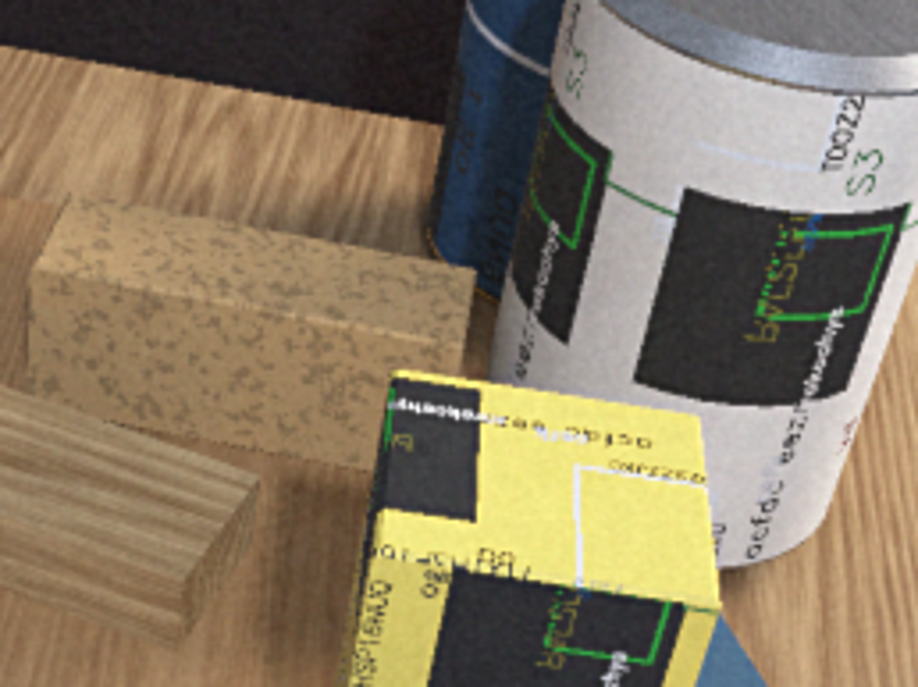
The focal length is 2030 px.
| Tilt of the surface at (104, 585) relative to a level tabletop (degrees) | 90° |
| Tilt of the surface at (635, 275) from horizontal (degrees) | 90° |
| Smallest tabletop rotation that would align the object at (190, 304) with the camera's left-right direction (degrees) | 5° |
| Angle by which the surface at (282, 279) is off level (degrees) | 0° |
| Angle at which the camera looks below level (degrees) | 33° |
